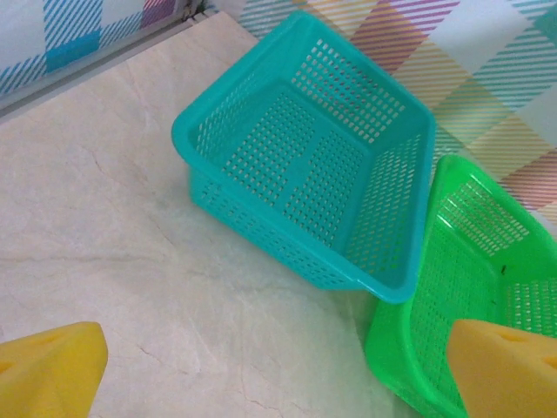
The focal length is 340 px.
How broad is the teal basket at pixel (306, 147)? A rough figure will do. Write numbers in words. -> Twenty-six centimetres
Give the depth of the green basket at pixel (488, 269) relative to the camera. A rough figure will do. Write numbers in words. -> Fifty-seven centimetres
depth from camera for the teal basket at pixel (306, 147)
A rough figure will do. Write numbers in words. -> Fifty centimetres
